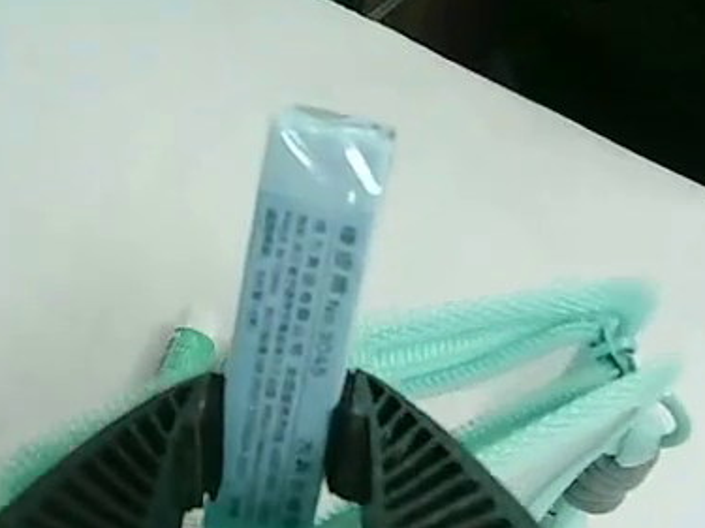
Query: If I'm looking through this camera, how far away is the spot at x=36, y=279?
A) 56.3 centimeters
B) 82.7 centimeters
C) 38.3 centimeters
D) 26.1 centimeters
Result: C
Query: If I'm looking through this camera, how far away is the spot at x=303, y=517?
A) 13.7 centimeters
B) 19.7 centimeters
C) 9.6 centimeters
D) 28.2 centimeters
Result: A
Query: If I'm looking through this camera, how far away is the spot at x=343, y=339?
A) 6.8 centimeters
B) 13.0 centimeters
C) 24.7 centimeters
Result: B
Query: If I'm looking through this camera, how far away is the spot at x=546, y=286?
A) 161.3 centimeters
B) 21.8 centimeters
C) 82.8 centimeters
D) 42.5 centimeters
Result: D
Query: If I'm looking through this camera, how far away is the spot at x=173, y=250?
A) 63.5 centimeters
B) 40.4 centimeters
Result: B
